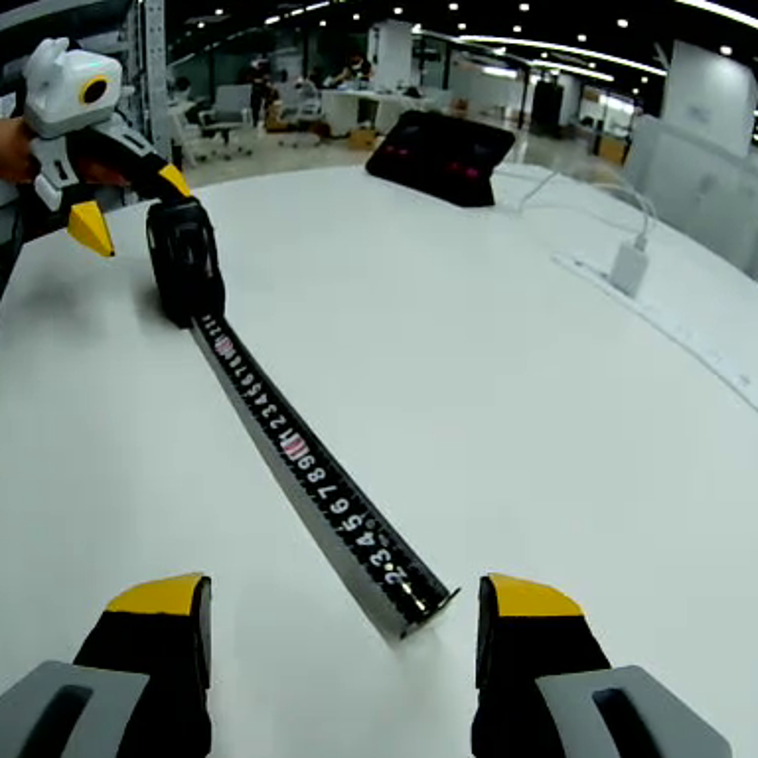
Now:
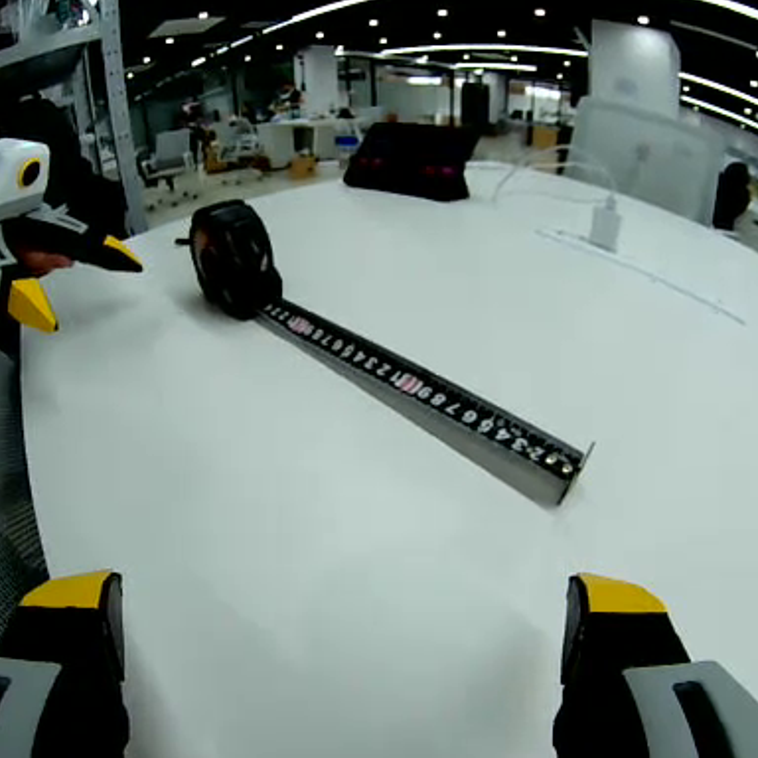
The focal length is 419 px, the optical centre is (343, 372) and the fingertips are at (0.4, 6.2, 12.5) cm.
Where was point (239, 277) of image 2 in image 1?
[184, 281]
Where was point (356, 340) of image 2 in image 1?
[264, 380]
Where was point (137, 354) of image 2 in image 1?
[76, 347]
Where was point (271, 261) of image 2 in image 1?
[216, 269]
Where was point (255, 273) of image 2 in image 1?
[201, 278]
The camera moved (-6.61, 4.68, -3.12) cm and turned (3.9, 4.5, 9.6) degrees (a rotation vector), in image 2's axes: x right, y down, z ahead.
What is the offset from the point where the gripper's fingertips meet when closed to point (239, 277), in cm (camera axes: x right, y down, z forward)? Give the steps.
In image 1: (184, 281)
Lens distortion: too large to triangulate
Estimated depth ~ 29.7 cm
Right of the camera ~ -7.6 cm
Down from the camera ~ -7.0 cm
Offset = (right, down, depth) - fingertips = (-7.6, -7.0, 29.7) - (0.4, 6.2, 12.5) = (-8.0, -13.2, 17.2) cm
Between the fingers? no
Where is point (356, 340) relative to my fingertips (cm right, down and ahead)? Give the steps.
In image 1: (264, 380)
Lens distortion: small
With the camera's turn undone = (264, 380) rotated by (-3.9, -4.5, -9.6) degrees = (234, 425)
Disparity in x = 234 - 356 = -122 px
Pixels from centre = 234 - 343 = -109 px
Depth = (focal length * move right - pixels from centre * move ahead) / disparity = (419 * (-6.61) - (-109) * (-3.12)) / (-122) = (-2769.59 - 340.08) / (-122) = -3109.67 / (-122) = 25.5 cm
Right of the camera = (x - centre x) * depth / focal length = (356 - 343) * 25.5 / 419 = 0.8 cm
Down from the camera = (y - centre y) * depth / focal length = (340 - 372) * 25.5 / 419 = -1.9 cm
Offset = (right, down, depth) - fingertips = (0.8, -1.9, 25.5) - (0.4, 6.2, 12.5) = (0.4, -8.1, 13.0) cm
Between the fingers? no
